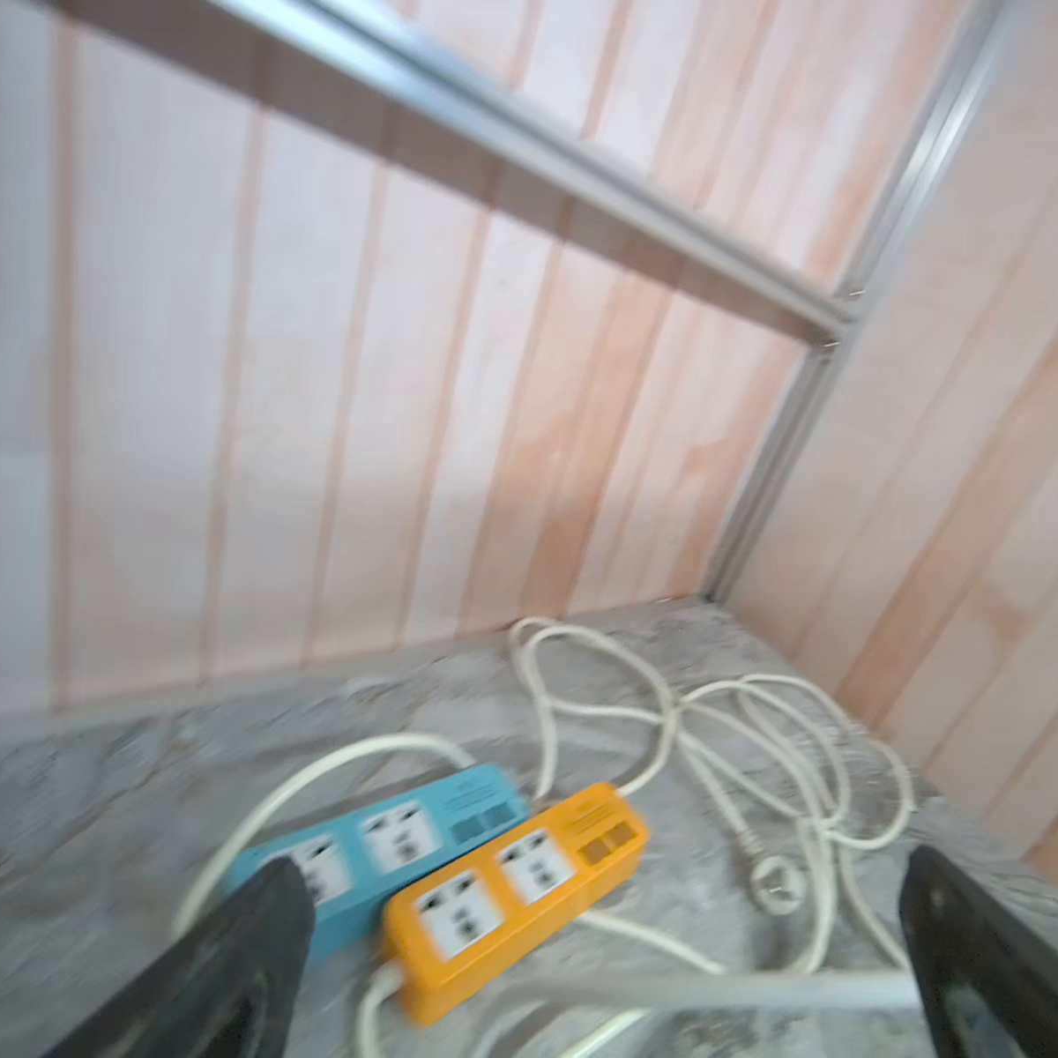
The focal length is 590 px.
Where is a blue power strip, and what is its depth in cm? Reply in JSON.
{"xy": [372, 850], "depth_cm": 31.6}
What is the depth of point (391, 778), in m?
0.395
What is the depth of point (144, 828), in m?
0.315
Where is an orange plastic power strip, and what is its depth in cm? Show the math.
Position in the image: (466, 920)
Endpoints: (401, 968), (631, 808)
Apparent size = √((631 - 401)² + (968 - 808)²) = 280 px
Actual size ≈ 15.6 cm
Depth = focal length · actual size / apparent size = 590 · 15.6 / 280 = 32.9 cm
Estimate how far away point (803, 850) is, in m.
0.474
